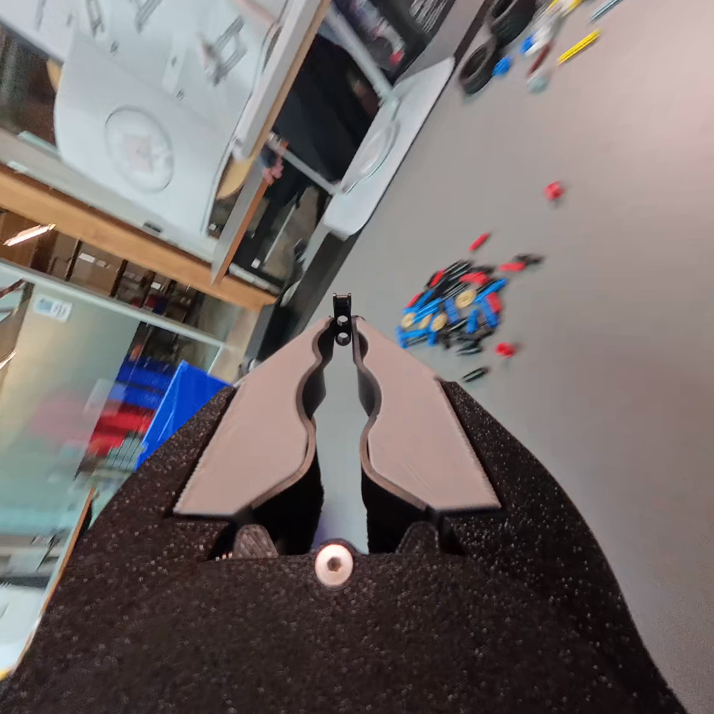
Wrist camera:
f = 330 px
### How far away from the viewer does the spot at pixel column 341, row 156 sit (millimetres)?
Approximately 1063 millimetres.

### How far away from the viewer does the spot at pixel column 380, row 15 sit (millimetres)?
Approximately 431 millimetres.

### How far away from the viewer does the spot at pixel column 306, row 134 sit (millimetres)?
Approximately 947 millimetres.

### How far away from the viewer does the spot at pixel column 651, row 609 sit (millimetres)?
Approximately 122 millimetres.

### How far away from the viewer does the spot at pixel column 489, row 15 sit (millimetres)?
Approximately 308 millimetres.

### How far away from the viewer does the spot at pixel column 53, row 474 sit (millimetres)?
Approximately 4254 millimetres.

